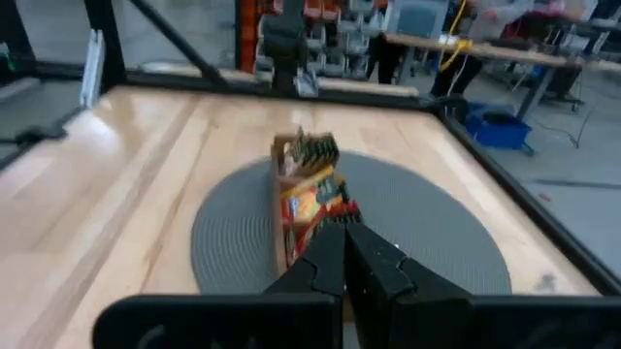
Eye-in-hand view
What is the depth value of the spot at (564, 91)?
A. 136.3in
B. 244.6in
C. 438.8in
A
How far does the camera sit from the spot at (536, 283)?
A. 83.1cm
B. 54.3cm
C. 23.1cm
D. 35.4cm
D
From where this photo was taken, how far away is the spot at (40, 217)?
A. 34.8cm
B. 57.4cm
A
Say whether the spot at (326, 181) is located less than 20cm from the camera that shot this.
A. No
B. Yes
A
